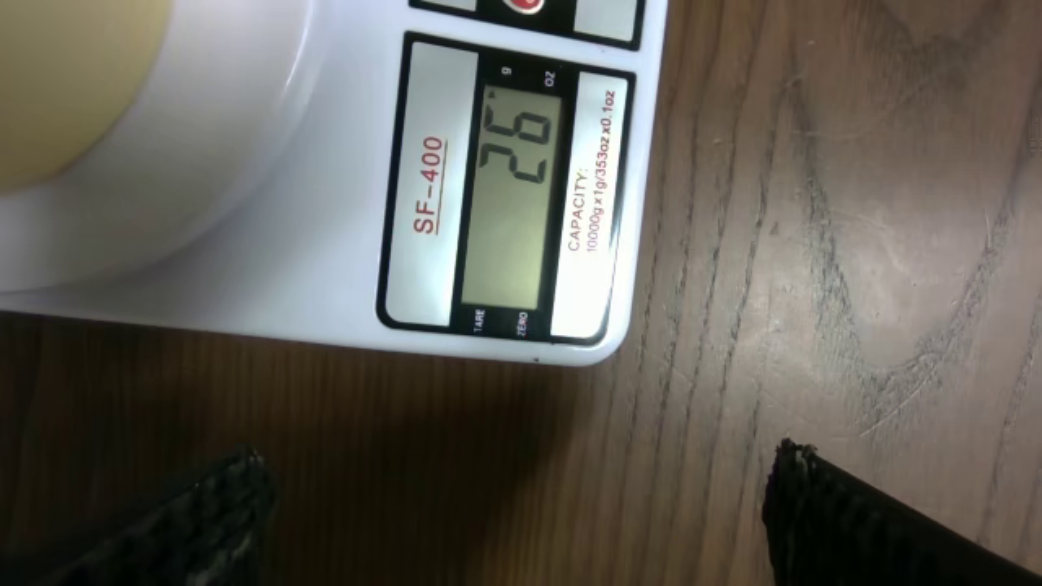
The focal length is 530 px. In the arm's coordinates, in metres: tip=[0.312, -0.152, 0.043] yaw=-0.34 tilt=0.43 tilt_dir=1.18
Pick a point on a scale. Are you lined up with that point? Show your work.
Scale: at (417, 227)
Where the gripper would land: (517, 410)
Error right in the image ~ -0.024 m
Error up in the image ~ 0.049 m
Image right, in the arm's axes = (cos(yaw), sin(yaw)) = (cos(-0.34), sin(-0.34)) = (0.943, -0.333)
Image up, in the arm's axes = (-sin(yaw), cos(yaw)) = (0.333, 0.943)
Move = error right * image right + error up * image up = -0.024 * (0.943, -0.333) + 0.049 * (0.333, 0.943) = (-0.006, 0.054) m
Goal = tip + move = (0.312, -0.152) + (-0.006, 0.054) = (0.306, -0.098) m
Distance to move = sqrt((-0.006)**2 + 0.054**2) = 0.054 m
Lined up (within 0.02 m)? 0.054 >= 0.02, so no
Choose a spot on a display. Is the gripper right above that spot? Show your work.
Display: at (515, 163)
Where the gripper would land: (517, 410)
Error right in the image ~ -0.001 m
Error up in the image ~ 0.065 m
Image right, in the arm's axes = (cos(yaw), sin(yaw)) = (cos(-0.34), sin(-0.34)) = (0.943, -0.333)
Image up, in the arm's axes = (-sin(yaw), cos(yaw)) = (0.333, 0.943)
Move = error right * image right + error up * image up = -0.001 * (0.943, -0.333) + 0.065 * (0.333, 0.943) = (0.021, 0.062) m
Goal = tip + move = (0.312, -0.152) + (0.021, 0.062) = (0.333, -0.090) m
Distance to move = sqrt(0.021**2 + 0.062**2) = 0.065 m
Lined up (within 0.02 m)? 0.065 >= 0.02, so no
